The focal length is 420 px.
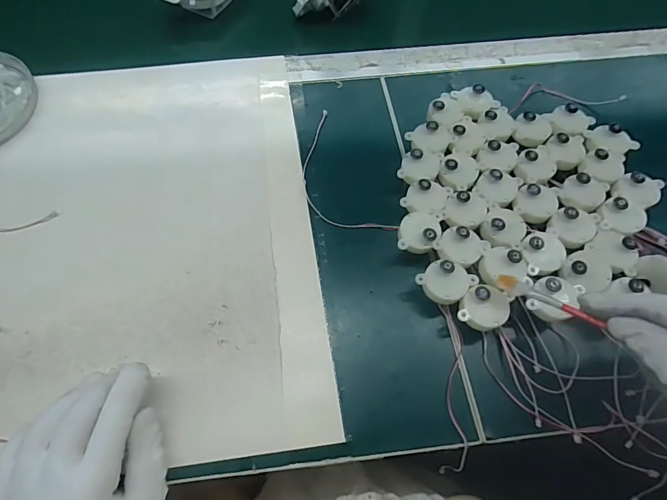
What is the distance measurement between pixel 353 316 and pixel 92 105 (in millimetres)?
326

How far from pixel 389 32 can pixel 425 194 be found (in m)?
0.727

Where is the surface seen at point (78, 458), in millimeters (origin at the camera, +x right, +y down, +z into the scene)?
(-152, 124, 242)

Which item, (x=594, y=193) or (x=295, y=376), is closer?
(x=295, y=376)

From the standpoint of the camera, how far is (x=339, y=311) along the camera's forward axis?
0.331 meters

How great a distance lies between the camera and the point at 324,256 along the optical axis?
350 millimetres

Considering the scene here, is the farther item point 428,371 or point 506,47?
point 506,47

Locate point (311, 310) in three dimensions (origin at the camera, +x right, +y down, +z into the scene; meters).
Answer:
(-0.019, 0.047, 0.329)

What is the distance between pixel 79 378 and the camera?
0.290 metres

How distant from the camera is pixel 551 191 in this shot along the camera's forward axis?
1.185 feet

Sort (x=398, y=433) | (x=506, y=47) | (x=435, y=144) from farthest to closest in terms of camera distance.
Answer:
(x=506, y=47) → (x=435, y=144) → (x=398, y=433)

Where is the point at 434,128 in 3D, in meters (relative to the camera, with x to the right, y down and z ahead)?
(0.089, -0.108, 0.376)

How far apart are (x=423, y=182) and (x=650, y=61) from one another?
0.329 metres

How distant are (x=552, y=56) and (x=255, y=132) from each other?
329 millimetres

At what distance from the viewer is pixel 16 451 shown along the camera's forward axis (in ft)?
0.808

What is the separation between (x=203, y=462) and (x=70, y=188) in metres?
0.257

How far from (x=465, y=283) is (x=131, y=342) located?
0.839ft

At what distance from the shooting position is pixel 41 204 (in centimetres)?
34.7

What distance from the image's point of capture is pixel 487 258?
1.090 ft

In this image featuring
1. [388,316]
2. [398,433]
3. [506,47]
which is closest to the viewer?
[398,433]

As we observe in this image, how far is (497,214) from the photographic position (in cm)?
34.8

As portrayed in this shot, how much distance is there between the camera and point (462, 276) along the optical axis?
0.324 m

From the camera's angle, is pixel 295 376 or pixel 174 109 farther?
pixel 174 109
